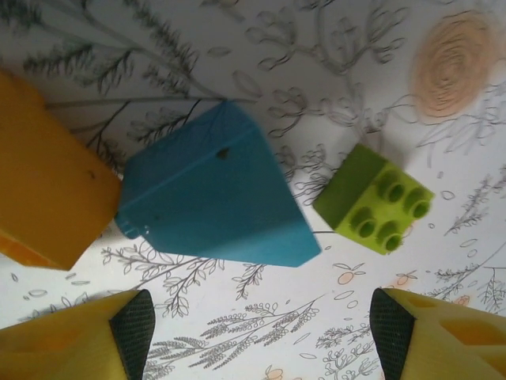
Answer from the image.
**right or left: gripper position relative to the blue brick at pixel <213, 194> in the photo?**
right

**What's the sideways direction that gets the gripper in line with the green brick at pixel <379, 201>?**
right

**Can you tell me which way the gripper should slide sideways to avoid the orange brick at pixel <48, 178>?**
right

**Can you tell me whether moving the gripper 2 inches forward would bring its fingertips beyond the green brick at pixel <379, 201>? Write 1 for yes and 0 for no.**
1

